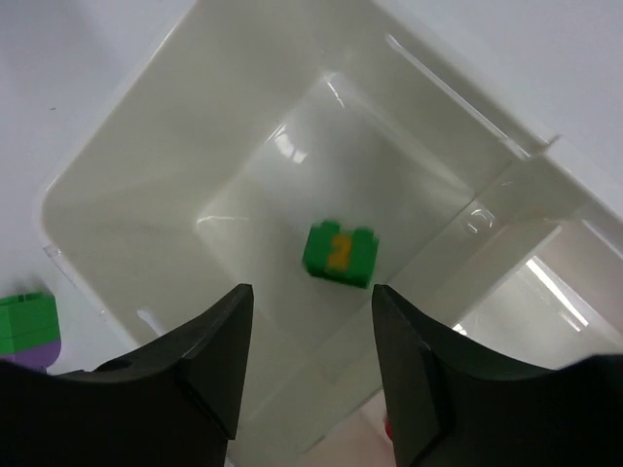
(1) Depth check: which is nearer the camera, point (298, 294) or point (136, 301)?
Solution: Point (136, 301).
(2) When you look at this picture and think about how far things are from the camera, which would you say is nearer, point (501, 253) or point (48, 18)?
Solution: Point (501, 253).
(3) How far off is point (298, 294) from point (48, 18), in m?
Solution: 0.244 metres.
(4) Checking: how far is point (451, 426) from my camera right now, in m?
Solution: 0.067 metres.
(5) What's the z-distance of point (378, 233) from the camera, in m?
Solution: 0.202 metres.
